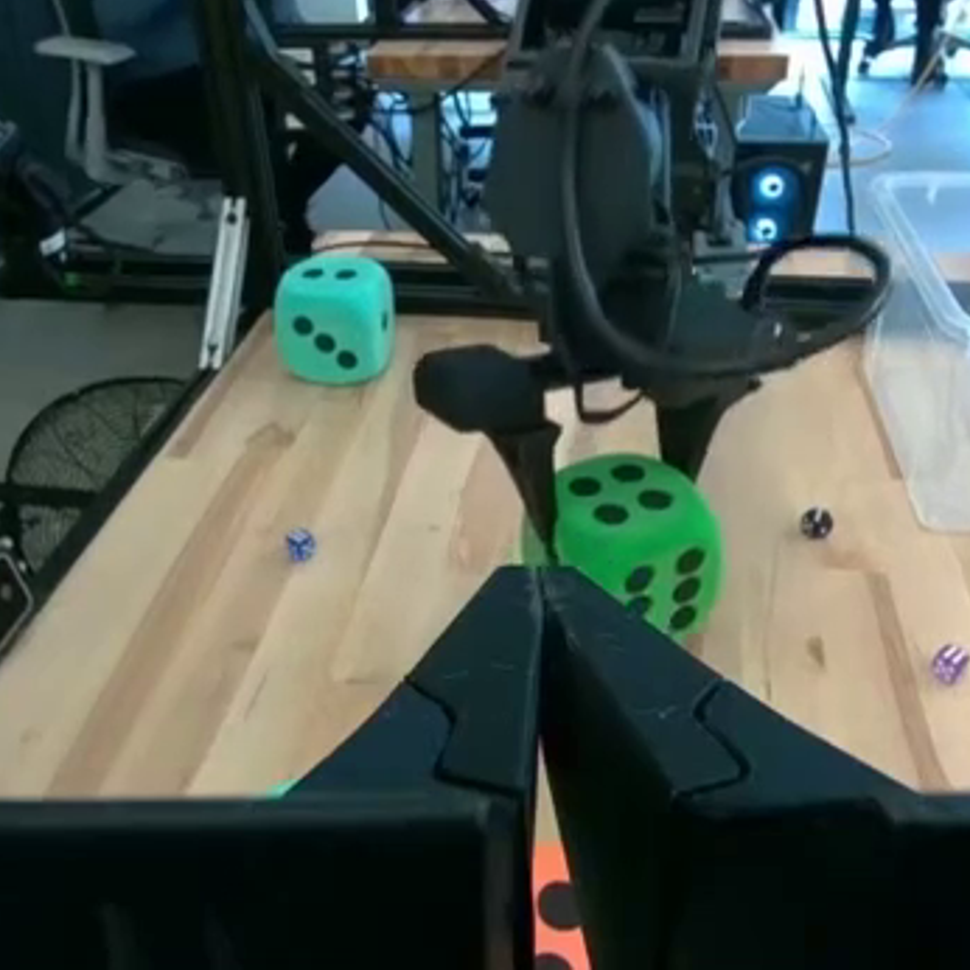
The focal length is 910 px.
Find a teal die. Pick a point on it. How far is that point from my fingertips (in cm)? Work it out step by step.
Where the fingertips would meet: at (552, 609), depth ≈ 10.9 cm
Teal die: at (335, 295), depth ≈ 69.6 cm
Ahead = object depth - fingertip depth = 69.6 - 10.9 = 58.7 cm
Right of the fingertips ≈ -10.9 cm
Down from the fingertips ≈ -14.0 cm
Total distance = √(ahead² + right² + down²) = √(58.7² + (-10.9)² + (-14.0)²) = 61.3 cm
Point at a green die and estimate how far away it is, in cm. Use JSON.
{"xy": [640, 539], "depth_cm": 42.1}
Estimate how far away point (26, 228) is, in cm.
86.1
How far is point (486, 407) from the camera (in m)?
0.390
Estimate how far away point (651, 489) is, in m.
0.446
